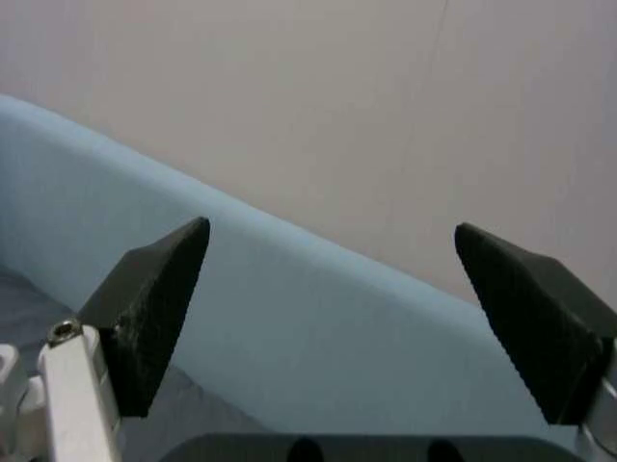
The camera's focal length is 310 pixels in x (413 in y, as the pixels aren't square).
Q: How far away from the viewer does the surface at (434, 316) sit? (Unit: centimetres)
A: About 39.3 cm.
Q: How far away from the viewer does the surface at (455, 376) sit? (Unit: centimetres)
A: About 38.0 cm.
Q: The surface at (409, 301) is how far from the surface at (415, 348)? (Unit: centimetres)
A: About 4.6 cm.
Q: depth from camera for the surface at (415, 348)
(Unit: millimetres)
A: About 403 mm.
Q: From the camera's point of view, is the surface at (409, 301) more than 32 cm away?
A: Yep.
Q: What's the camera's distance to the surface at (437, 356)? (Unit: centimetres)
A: About 38.9 cm.
